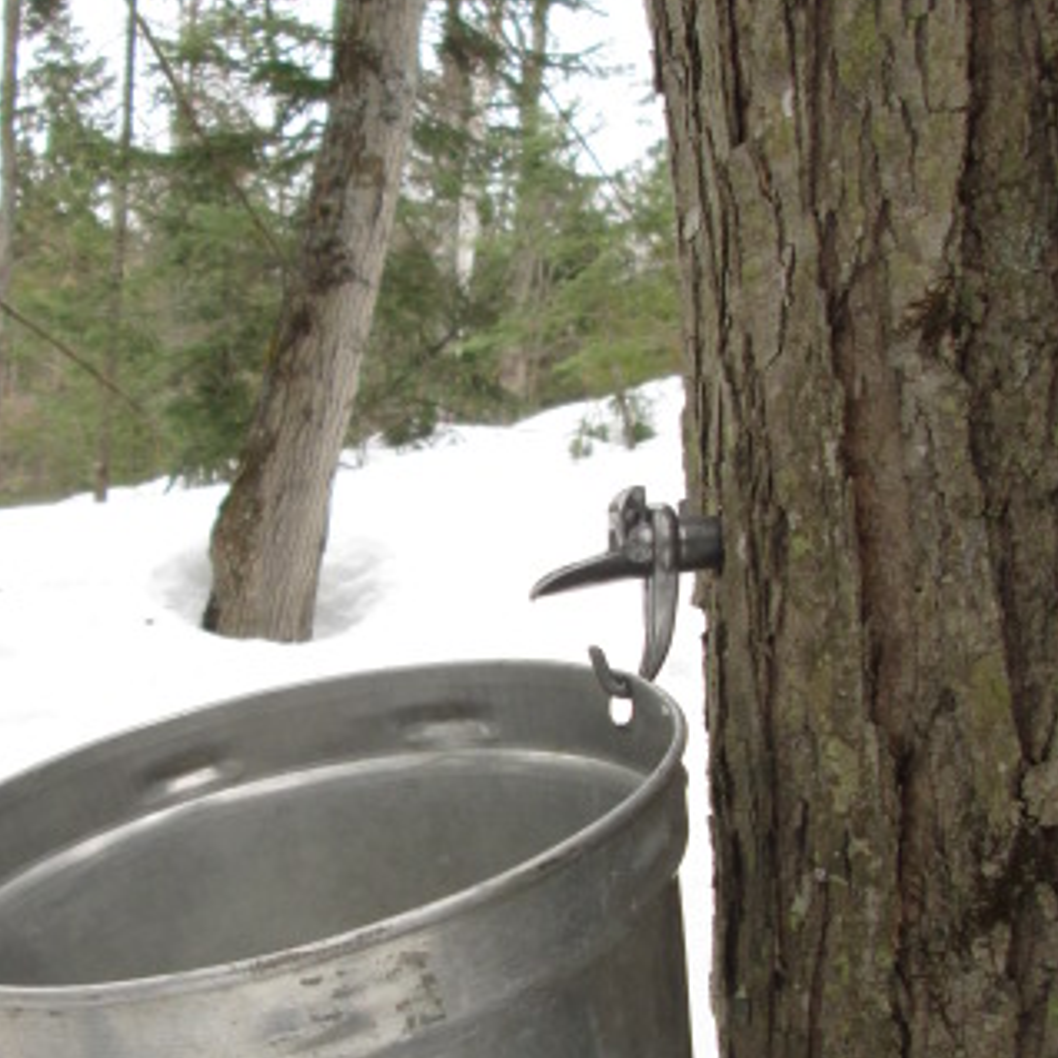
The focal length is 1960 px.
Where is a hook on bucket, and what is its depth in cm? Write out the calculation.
Pixel: (650, 563)
Edge pixels: (600, 683), (667, 507)
Size in the image = sqrt((667 - 600)^2 + (683 - 507)^2) = 188 px
True size ≈ 6.1 cm
Depth = focal length * true size / size in the image = 1960 * 6.1 / 188 = 63.6 cm
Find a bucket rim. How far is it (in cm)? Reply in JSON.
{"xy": [307, 946], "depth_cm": 51.6}
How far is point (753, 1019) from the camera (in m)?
0.64
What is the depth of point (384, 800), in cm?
78.9
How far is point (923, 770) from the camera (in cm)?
57.0
